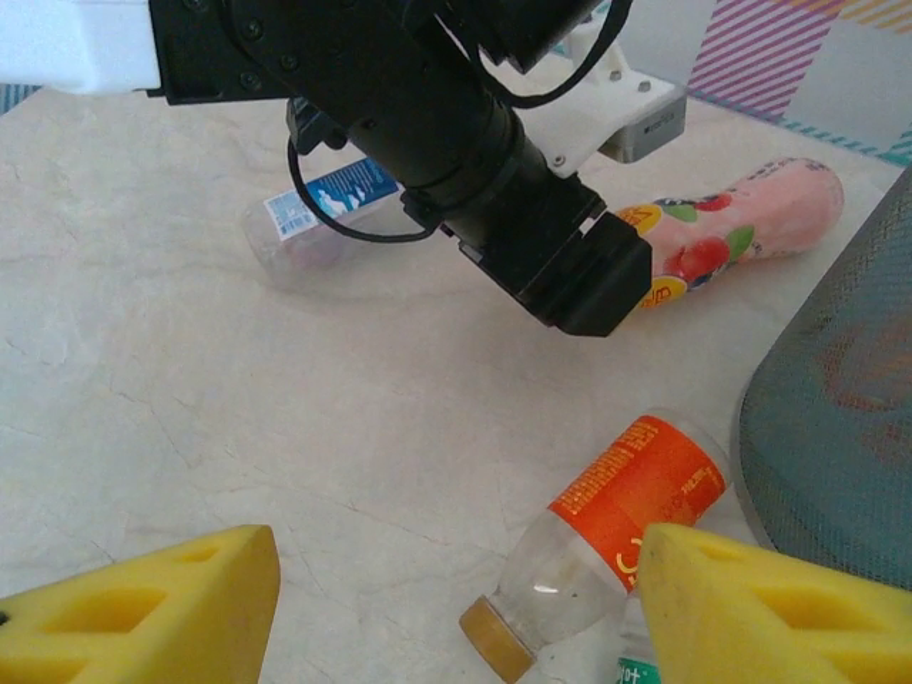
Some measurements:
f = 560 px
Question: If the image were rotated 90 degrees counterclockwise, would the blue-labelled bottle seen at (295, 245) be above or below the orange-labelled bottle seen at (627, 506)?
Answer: below

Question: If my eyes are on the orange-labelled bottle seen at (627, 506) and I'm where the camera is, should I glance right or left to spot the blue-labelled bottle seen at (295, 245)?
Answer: left

